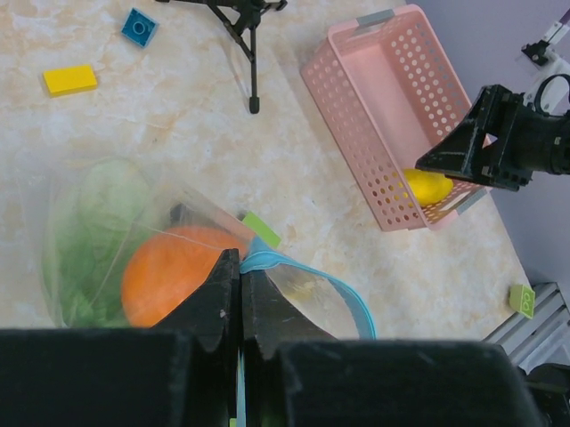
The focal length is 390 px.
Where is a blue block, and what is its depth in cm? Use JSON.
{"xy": [140, 27], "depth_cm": 45.3}
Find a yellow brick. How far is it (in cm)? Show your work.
Pixel: (67, 80)
Edge pixels: (46, 84), (93, 75)
Span in the image = sqrt((93 - 46)^2 + (84 - 75)^2) = 48 px
True span: about 4.9 cm
Distance = focal length * true span / span in the image = 390 * 4.9 / 48 = 39.8 cm
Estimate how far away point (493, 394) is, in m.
0.031
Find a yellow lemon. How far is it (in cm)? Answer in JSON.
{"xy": [431, 186], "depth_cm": 53.6}
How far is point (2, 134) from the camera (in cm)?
38.3
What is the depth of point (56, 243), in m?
0.381
